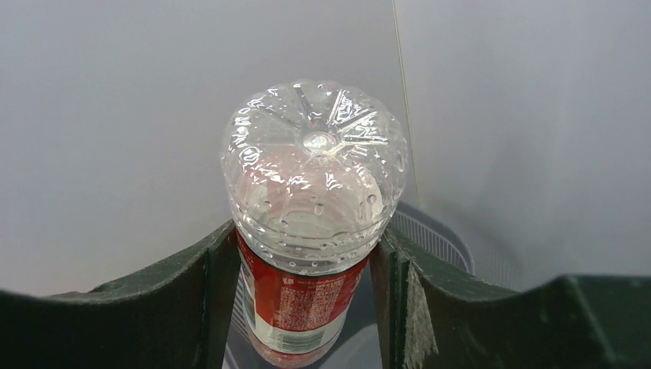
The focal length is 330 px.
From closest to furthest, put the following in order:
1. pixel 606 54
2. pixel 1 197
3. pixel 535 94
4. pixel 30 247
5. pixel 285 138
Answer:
pixel 285 138 → pixel 606 54 → pixel 535 94 → pixel 1 197 → pixel 30 247

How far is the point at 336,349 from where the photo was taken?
1.874 ft

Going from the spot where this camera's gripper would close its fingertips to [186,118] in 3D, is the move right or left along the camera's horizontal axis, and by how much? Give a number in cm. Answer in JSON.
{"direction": "left", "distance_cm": 15.7}

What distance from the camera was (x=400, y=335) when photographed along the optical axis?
0.321ft

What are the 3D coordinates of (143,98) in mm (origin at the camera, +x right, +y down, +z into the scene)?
(-204, -101, 371)

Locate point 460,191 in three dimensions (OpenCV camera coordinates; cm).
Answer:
(17.4, 0.4, 42.7)

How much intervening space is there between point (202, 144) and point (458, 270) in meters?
0.383

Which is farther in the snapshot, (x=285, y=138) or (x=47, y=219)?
(x=47, y=219)

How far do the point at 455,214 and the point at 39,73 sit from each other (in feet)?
1.681

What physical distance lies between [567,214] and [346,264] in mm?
267

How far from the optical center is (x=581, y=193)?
26.1 centimetres

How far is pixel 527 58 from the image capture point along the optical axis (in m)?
0.261

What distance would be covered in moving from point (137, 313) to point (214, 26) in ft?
1.228

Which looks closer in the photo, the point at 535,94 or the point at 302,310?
the point at 302,310

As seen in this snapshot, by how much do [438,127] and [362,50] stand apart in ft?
0.448

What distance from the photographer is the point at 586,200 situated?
10.20 inches

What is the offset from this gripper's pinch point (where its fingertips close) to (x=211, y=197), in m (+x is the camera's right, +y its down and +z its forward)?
(-0.146, -0.005, 0.298)

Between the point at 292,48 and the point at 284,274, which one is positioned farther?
the point at 292,48

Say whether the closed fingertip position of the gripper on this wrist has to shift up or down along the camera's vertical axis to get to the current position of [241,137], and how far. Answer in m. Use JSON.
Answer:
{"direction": "up", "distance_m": 0.033}

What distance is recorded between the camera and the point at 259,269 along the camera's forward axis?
10.9 cm

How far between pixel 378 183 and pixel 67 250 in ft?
1.567

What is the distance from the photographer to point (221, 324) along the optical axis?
0.368ft

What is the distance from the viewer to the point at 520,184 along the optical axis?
1.063 ft

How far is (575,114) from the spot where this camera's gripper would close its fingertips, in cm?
22.4

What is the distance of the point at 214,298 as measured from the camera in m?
0.104

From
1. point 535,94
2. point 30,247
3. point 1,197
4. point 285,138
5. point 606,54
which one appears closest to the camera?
point 285,138

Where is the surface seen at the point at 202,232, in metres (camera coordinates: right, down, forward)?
(-0.174, 0.063, 0.468)
